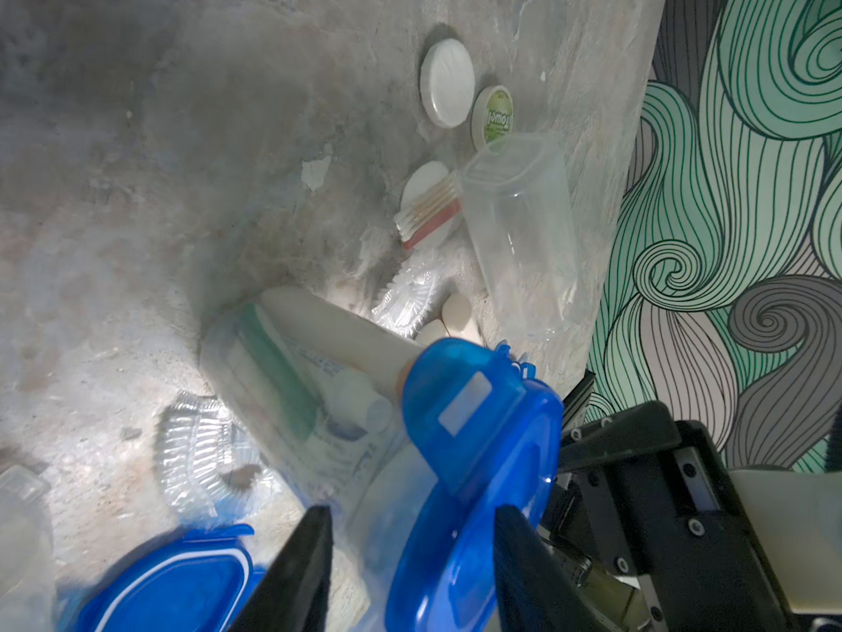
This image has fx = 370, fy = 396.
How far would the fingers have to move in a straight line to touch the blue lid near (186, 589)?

7.5 in, roughly.

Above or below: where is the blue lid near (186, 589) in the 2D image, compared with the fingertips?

In the 2D image, the blue lid near (186, 589) is below the fingertips.

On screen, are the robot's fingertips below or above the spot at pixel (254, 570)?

In the picture, the robot's fingertips are above the spot at pixel (254, 570).

